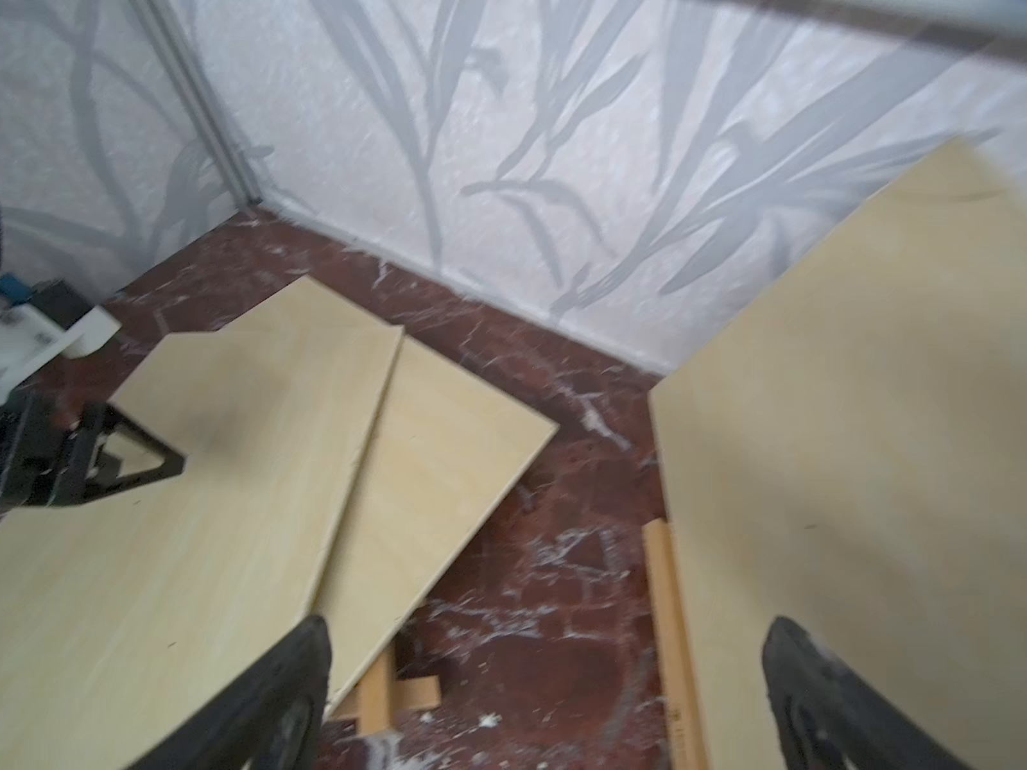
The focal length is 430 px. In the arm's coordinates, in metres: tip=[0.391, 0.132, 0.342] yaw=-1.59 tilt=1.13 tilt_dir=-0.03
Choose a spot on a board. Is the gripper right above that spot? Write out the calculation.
Board: pixel (914, 434)
Going straight down, the gripper lands at: (531, 723)
Gap right in the picture ≈ 0.211 m
Gap up in the picture ≈ 0.115 m
Picture right, in the arm's axes = (cos(yaw), sin(yaw)) = (cos(-1.59), sin(-1.59)) = (-0.019, -1.000)
Picture up, in the arm's axes = (-sin(yaw), cos(yaw)) = (1.000, -0.019)
Move = gap right · picture right + gap up · picture up = 0.211 · (-0.019, -1.000) + 0.115 · (1.000, -0.019) = (0.111, -0.213) m
New position = tip + move = (0.391, 0.132) + (0.111, -0.213) = (0.502, -0.081) m
Distance to move = √(0.111² + (-0.213)²) = 0.240 m
Lined up (within 0.02 m)? 0.240 ≥ 0.02, so no
